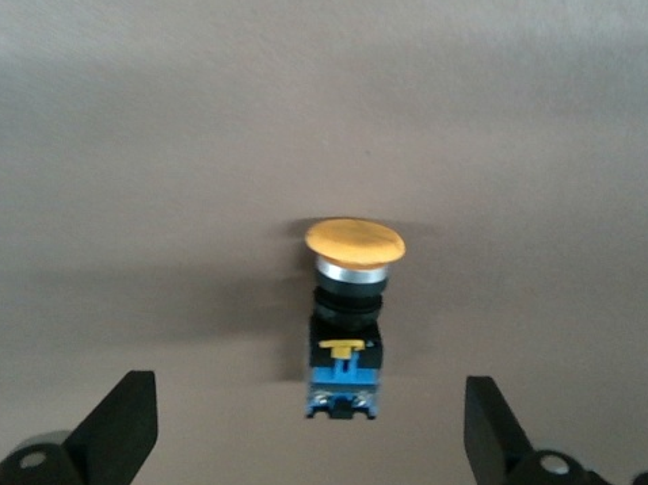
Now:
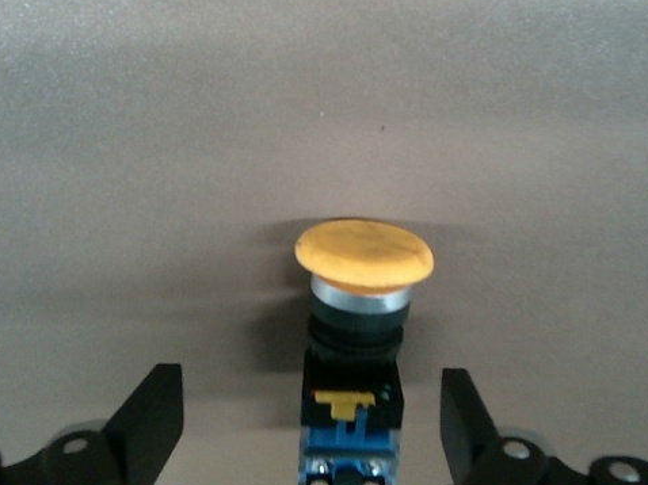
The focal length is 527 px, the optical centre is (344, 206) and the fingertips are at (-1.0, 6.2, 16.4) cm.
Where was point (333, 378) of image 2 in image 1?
[333, 331]
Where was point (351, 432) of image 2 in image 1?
[346, 371]
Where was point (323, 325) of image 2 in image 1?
[326, 293]
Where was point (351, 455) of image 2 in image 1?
[345, 390]
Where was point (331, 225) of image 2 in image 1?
[329, 222]
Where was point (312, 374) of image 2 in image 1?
[317, 329]
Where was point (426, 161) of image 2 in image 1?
[401, 177]
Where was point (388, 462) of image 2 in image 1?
[372, 395]
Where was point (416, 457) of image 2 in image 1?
[393, 391]
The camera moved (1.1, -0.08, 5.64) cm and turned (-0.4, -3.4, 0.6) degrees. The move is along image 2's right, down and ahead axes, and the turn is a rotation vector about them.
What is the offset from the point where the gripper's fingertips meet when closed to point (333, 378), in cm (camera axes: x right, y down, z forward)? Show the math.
Same point in image 1: (333, 331)
Lens distortion: small
Without the rotation = (333, 331) rotated by (0.4, 3.4, -0.6) degrees = (366, 327)
Disparity in y = 327 − 378 = -51 px
Pixels from centre = 327 − 206 = 121 px
Depth = (focal length × move down − pixels from centre × move ahead) ÷ disparity = (527 × (-0.08) − 121 × 5.64) ÷ (-51) = (-42.16 − 682.44) ÷ (-51) = -724.6 ÷ (-51) = 14.2 cm
Right of the camera = (x − centre x) × depth ÷ focal length = (333 − 344) × 14.2 ÷ 527 = -0.3 cm
Down from the camera = (y − centre y) × depth ÷ focal length = (378 − 206) × 14.2 ÷ 527 = 4.6 cm
Offset = (right, down, depth) − fingertips = (-0.3, 4.6, 14.2) − (-1.0, 6.2, 16.4) = (0.7, -1.6, -2.2) cm
Would closing now pinch that exact spot? maybe
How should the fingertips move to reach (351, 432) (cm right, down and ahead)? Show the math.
Same point in image 1: (346, 371)
Lens distortion: small
Without the rotation = (346, 371) rotated by (0.4, 3.4, -0.6) degrees = (379, 367)
Disparity in y = 367 − 432 = -65 px
Pixels from centre = 367 − 206 = 161 px
Depth = (focal length × move down − pixels from centre × move ahead) ÷ disparity = (527 × (-0.08) − 161 × 5.64) ÷ (-65) = (-42.16 − 908.04) ÷ (-65) = -950.2 ÷ (-65) = 14.6 cm
Right of the camera = (x − centre x) × depth ÷ focal length = (351 − 344) × 14.6 ÷ 527 = 0.2 cm
Down from the camera = (y − centre y) × depth ÷ focal length = (432 − 206) × 14.6 ÷ 527 = 6.3 cm
Offset = (right, down, depth) − fingertips = (0.2, 6.3, 14.6) − (-1.0, 6.2, 16.4) = (1.2, 0.1, -1.8) cm
Would closing now pinch that exact spot? yes
